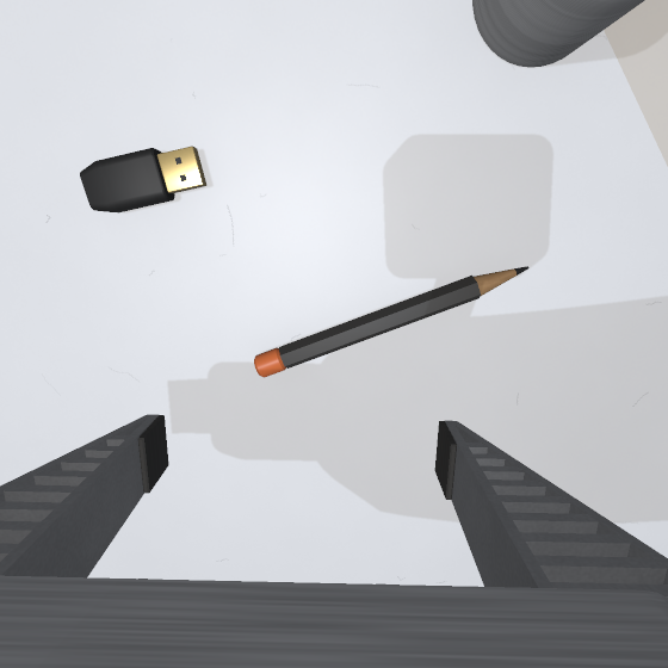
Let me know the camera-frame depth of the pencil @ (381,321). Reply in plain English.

15.1 cm.

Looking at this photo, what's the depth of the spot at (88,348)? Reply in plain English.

About 16.3 cm from the camera.

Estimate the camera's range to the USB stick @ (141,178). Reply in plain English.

Roughly 13.8 cm from the viewpoint.

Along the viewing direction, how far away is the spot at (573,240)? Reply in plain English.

About 15.2 cm from the camera.

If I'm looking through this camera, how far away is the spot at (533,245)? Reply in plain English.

It's roughly 15.2 cm from the lens.

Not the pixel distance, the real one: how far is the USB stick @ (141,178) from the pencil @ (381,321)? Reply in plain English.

Best guess: 9.0 cm.

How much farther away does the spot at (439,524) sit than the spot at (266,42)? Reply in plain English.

Depth difference is 4.4 cm.

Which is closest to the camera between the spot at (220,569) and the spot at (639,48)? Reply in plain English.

The spot at (639,48) is closer.

